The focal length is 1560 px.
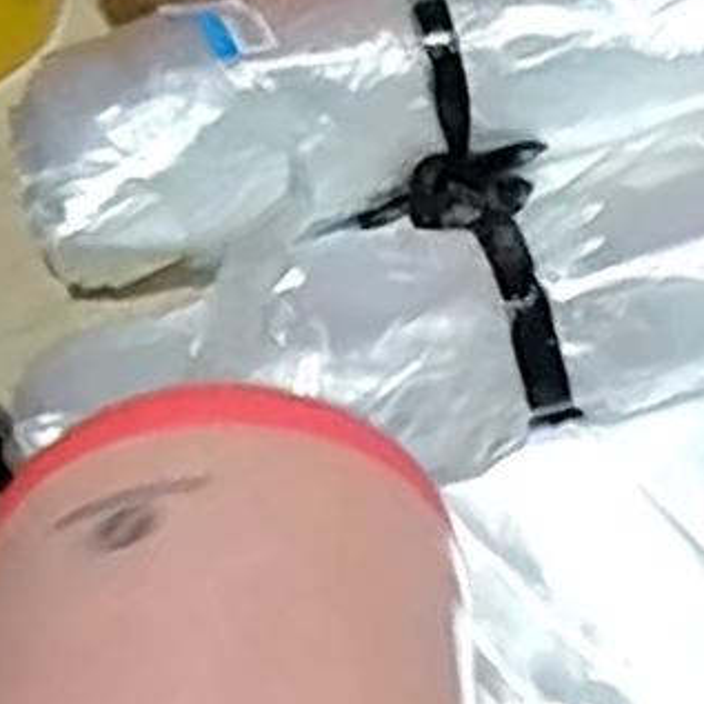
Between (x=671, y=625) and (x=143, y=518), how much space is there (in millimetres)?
215

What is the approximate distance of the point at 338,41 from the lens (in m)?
0.572

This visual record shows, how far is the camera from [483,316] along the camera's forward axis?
509 millimetres

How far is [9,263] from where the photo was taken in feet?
2.003

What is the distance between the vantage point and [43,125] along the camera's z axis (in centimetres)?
58.7

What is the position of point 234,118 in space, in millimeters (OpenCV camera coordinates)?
(-43, -86, 572)

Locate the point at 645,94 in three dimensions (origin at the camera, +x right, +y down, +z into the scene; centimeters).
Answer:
(11.2, -9.8, 58.2)

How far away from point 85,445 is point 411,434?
5.51 inches

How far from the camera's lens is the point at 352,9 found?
57.6 cm

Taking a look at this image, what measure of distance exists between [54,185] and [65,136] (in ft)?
0.062

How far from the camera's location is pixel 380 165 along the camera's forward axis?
1.917 feet

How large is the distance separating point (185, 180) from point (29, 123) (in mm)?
65

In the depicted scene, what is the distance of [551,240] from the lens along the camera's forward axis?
0.532 metres

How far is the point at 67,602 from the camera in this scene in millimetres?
364

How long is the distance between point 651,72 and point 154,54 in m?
0.188

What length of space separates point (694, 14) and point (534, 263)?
12.9 cm

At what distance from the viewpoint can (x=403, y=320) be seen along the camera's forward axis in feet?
1.666

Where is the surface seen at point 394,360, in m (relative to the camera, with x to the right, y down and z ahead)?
(0.014, 0.003, 0.502)
